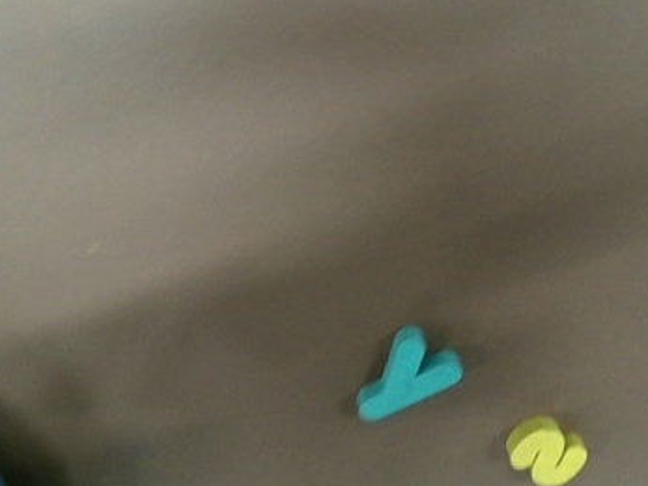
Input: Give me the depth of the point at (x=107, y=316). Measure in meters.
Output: The point at (x=107, y=316) sits about 0.225 m away.
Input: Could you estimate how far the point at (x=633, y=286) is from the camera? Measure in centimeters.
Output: Around 22.3 cm.
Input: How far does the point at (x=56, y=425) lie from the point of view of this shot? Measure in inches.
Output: About 9.4 in from the camera.
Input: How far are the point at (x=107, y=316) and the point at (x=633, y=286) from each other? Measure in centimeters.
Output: I get 16.3 cm.
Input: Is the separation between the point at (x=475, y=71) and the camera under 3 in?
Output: No.
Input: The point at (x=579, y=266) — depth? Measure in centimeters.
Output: About 22.0 cm from the camera.
